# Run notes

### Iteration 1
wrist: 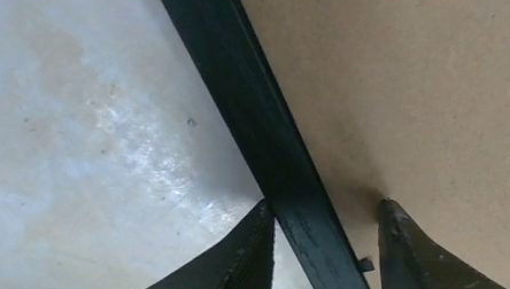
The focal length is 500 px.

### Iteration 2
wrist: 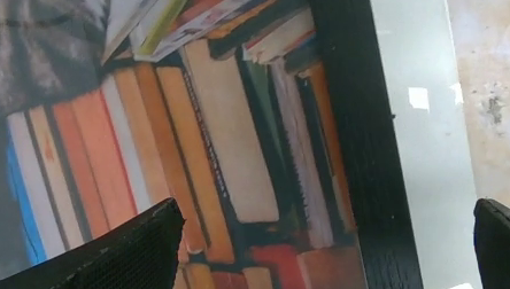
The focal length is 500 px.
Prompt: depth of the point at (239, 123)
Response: 0.207 m

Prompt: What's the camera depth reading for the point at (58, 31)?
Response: 0.218 m

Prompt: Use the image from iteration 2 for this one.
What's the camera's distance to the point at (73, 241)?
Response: 0.234 m

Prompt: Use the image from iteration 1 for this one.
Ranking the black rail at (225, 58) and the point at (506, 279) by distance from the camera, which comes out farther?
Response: The point at (506, 279)

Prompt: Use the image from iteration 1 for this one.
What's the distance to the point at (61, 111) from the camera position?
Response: 0.144 m

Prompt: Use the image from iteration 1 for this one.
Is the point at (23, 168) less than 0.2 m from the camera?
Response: Yes

